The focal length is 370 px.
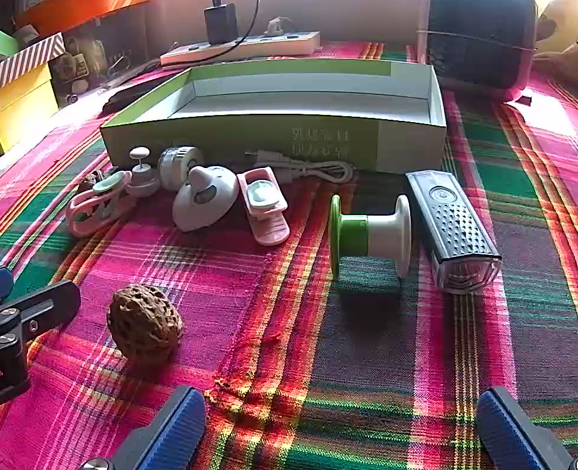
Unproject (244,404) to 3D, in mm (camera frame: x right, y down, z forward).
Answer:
(-16, 56, 113)

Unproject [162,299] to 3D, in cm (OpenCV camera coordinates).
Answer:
(-4.8, 2.2, 13.0)

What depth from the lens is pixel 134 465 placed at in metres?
0.065

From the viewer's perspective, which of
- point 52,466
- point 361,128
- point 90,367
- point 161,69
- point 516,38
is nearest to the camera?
point 52,466

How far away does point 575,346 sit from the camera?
0.110 metres

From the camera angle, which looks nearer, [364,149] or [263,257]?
[263,257]

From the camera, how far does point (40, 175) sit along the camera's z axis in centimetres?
30.6

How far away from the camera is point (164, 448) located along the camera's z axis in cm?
7.7

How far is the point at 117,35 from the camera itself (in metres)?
0.587

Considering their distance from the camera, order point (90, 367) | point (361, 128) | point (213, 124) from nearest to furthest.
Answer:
point (90, 367) → point (361, 128) → point (213, 124)

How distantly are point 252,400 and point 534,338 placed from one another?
11.1cm

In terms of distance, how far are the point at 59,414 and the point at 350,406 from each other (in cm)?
11.7

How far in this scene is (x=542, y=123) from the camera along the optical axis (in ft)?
0.924

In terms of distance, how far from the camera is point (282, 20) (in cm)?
53.3

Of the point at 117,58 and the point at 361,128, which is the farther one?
the point at 117,58

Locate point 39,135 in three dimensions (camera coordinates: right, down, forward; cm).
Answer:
(-35.9, -15.6, 42.4)

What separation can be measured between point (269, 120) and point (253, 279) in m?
0.101

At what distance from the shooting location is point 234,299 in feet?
0.494

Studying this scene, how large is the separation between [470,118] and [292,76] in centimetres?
16.7

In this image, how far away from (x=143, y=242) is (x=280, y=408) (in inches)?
4.84

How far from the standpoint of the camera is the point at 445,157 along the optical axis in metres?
0.227

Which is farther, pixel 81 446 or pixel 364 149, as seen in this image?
pixel 364 149

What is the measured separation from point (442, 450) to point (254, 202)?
125 millimetres
